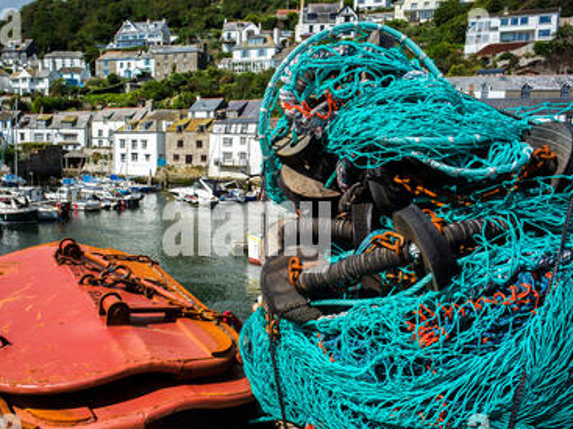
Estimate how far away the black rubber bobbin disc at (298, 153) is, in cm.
335.9
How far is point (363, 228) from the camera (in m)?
3.12
